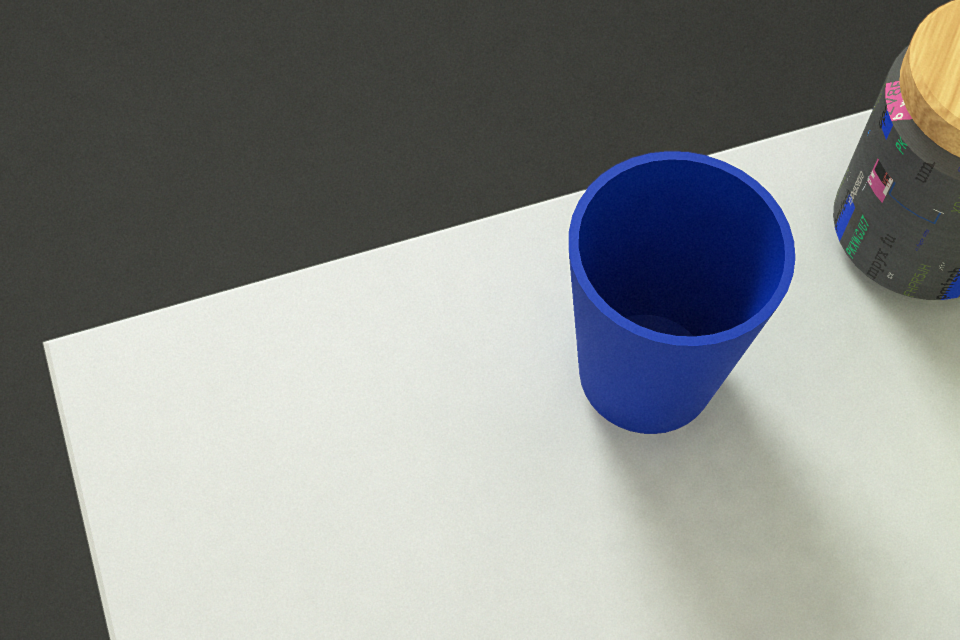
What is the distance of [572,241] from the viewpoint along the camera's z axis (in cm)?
41.7

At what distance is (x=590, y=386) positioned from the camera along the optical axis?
1.541ft

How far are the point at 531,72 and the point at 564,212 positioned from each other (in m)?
0.941

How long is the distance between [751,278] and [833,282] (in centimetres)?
7.6

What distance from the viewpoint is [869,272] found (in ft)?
1.644

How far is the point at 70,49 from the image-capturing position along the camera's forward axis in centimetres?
144.0

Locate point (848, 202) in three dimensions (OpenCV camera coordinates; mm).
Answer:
(127, -41, 496)

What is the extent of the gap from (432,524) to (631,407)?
74 millimetres

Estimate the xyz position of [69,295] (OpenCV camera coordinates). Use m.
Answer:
(-0.373, -0.022, 1.307)

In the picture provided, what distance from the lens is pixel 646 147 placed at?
1398mm

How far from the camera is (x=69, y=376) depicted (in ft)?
1.593

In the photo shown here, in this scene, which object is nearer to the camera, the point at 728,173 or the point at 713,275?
the point at 728,173

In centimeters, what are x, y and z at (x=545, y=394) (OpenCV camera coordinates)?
(2.2, 2.5, 48.6)

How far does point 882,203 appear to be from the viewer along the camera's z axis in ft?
1.549

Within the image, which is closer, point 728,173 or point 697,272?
point 728,173

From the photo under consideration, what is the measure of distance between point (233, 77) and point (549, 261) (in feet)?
3.218

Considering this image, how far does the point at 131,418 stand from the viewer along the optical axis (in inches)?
18.85

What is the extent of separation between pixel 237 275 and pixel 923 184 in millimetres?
943

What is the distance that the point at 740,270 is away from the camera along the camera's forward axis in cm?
45.1

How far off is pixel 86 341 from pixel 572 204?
17.8cm
